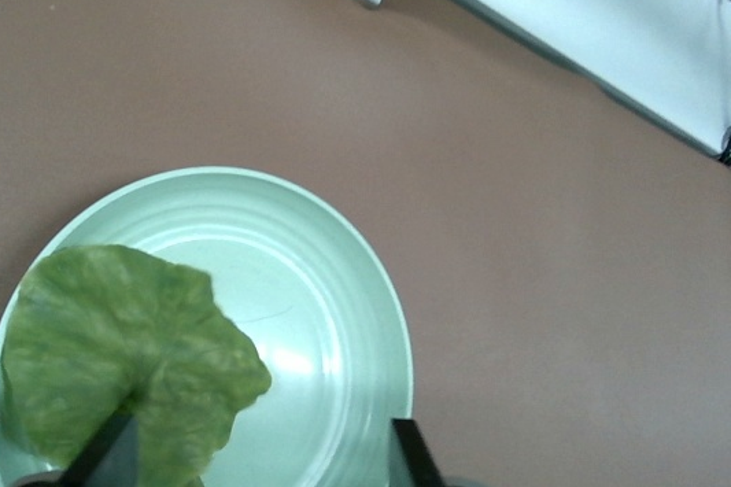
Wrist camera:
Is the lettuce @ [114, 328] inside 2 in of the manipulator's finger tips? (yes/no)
No.
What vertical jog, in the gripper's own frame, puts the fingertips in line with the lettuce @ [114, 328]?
Up 1.1 in.
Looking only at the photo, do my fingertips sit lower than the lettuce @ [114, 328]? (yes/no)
Yes.
